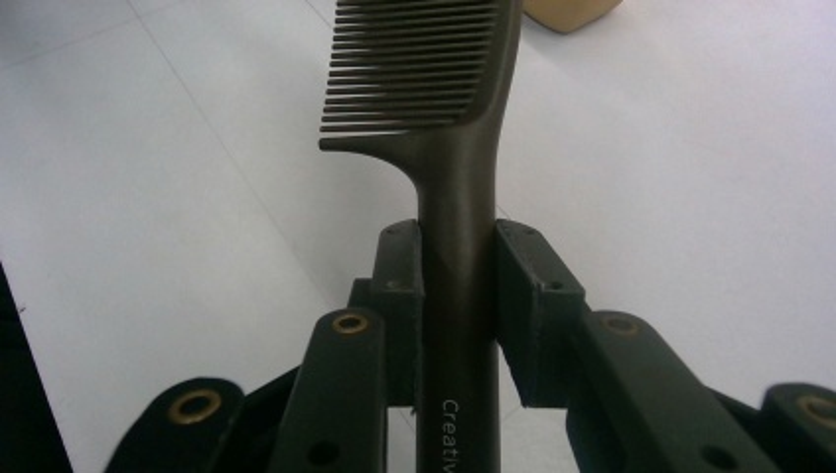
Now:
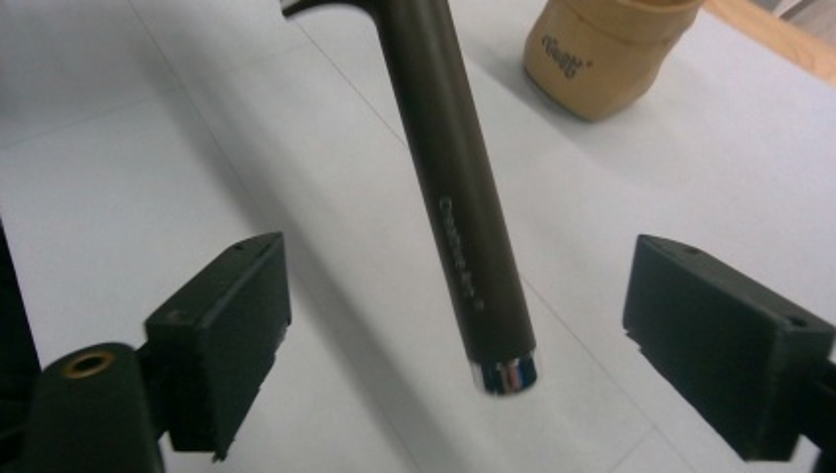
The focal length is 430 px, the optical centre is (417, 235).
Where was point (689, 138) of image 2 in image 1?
[669, 47]
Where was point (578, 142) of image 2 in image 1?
[551, 56]
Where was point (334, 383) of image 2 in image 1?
[295, 296]
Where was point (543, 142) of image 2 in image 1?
hidden
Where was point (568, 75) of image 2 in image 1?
out of view
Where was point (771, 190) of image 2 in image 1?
[754, 96]
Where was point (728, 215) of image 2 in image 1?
[705, 124]
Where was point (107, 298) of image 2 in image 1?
[74, 225]
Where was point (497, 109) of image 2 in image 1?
hidden
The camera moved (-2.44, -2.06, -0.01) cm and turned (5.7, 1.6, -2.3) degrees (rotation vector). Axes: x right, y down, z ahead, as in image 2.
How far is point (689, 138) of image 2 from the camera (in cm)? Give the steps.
Same point in image 1: (669, 47)
Lens distortion: small
Corrected for the turn = (669, 47) rotated by (-5.7, -1.6, 2.3) degrees = (651, 108)
Disparity in x = 651 - 689 = -38 px
Pixels from centre = 651 - 417 = 234 px
Depth = (focal length · move right - pixels from centre · move ahead) / disparity = (430 · (-2.44) - 234 · (-0.01)) / (-38) = (-1049.2 - (-2.34)) / (-38) = -1046.86 / (-38) = 27.5 cm
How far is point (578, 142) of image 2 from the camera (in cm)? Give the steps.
Same point in image 1: (551, 56)
Lens distortion: small
Corrected for the turn = (551, 56) rotated by (-5.7, -1.6, 2.3) degrees = (539, 111)
Disparity in x = 539 - 578 = -39 px
Pixels from centre = 539 - 417 = 122 px
Depth = (focal length · move right - pixels from centre · move ahead) / disparity = (430 · (-2.44) - 122 · (-0.01)) / (-39) = (-1049.2 - (-1.22)) / (-39) = -1047.98 / (-39) = 26.9 cm
